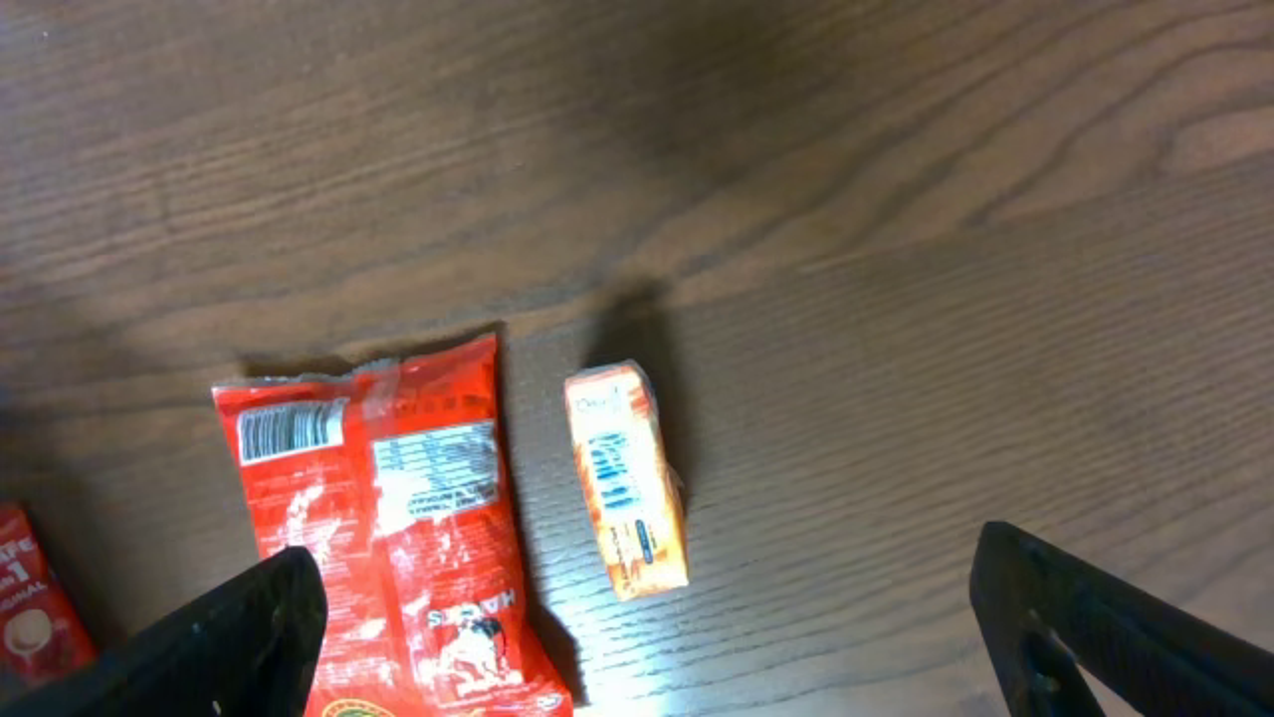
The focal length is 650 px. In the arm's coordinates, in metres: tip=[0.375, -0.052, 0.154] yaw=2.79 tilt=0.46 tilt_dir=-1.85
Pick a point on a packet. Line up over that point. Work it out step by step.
Packet: at (626, 475)
Where the gripper would land: (645, 475)
Gap right in the image ≈ -0.007 m
Gap up in the image ≈ 0.001 m
Image right, in the arm's axes = (cos(yaw), sin(yaw)) = (cos(2.79), sin(2.79)) = (-0.939, 0.344)
Image up, in the arm's axes = (-sin(yaw), cos(yaw)) = (-0.344, -0.939)
Move = gap right × image right + gap up × image up = -0.007 × (-0.939, 0.344) + 0.001 × (-0.344, -0.939) = (0.006, -0.003) m
Goal = tip + move = (0.375, -0.052) + (0.006, -0.003) = (0.381, -0.055) m
Distance to move = √(0.006² + (-0.003)²) = 0.007 m
Lined up before the move (within 0.02 m)? 0.007 < 0.02, so yes
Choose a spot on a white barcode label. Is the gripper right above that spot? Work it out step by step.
White barcode label: at (285, 429)
Where the gripper would land: (645, 475)
Gap right in the image ≈ -0.132 m
Gap up in the image ≈ 0.011 m
Image right, in the arm's axes = (cos(yaw), sin(yaw)) = (cos(2.79), sin(2.79)) = (-0.939, 0.344)
Image up, in the arm's axes = (-sin(yaw), cos(yaw)) = (-0.344, -0.939)
Move = gap right × image right + gap up × image up = -0.132 × (-0.939, 0.344) + 0.011 × (-0.344, -0.939) = (0.120, -0.056) m
Goal = tip + move = (0.375, -0.052) + (0.120, -0.056) = (0.495, -0.108) m
Distance to move = √(0.120² + (-0.056)²) = 0.132 m
Lined up (within 0.02 m)? 0.132 ≥ 0.02, so no
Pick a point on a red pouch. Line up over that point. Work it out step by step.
Red pouch: at (365, 449)
Where the gripper would land: (645, 475)
Gap right in the image ≈ -0.101 m
Gap up in the image ≈ 0.006 m
Image right, in the arm's axes = (cos(yaw), sin(yaw)) = (cos(2.79), sin(2.79)) = (-0.939, 0.344)
Image up, in the arm's axes = (-sin(yaw), cos(yaw)) = (-0.344, -0.939)
Move = gap right × image right + gap up × image up = -0.101 × (-0.939, 0.344) + 0.006 × (-0.344, -0.939) = (0.093, -0.040) m
Goal = tip + move = (0.375, -0.052) + (0.093, -0.040) = (0.468, -0.092) m
Distance to move = √(0.093² + (-0.040)²) = 0.101 m
Lined up before the move (within 0.02 m)? 0.101 ≥ 0.02, so no
